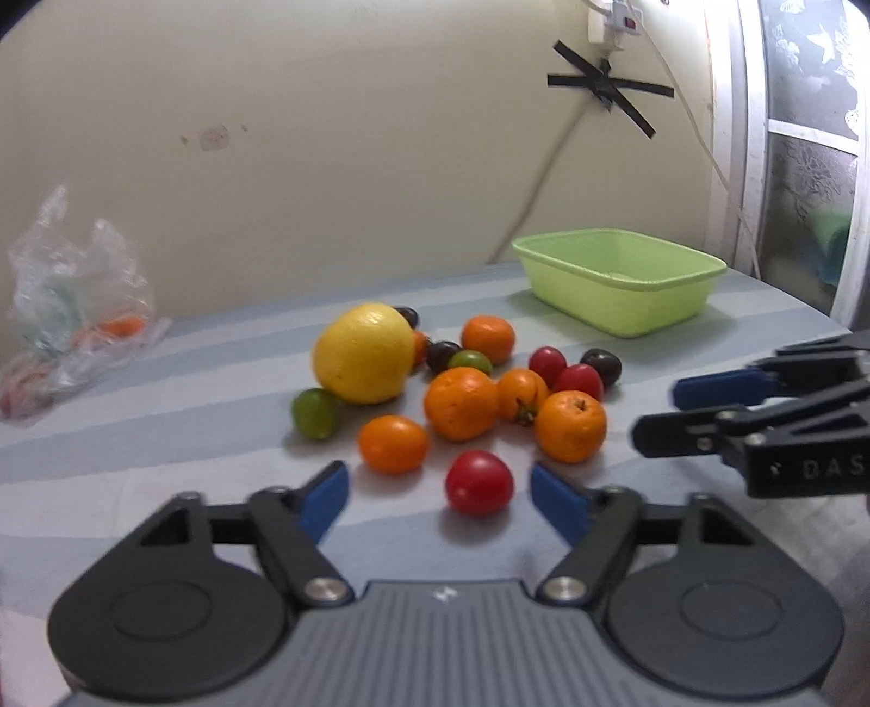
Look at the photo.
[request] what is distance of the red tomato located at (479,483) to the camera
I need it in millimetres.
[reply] Somewhere near 167 mm.
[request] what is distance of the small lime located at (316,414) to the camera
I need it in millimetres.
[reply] Somewhere near 217 mm.
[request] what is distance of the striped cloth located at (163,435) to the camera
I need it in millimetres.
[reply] Somewhere near 234 mm.
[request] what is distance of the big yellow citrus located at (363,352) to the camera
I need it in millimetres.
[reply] Somewhere near 221 mm.
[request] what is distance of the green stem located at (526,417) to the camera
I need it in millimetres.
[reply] Somewhere near 214 mm.
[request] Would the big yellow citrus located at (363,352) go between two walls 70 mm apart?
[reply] Yes.
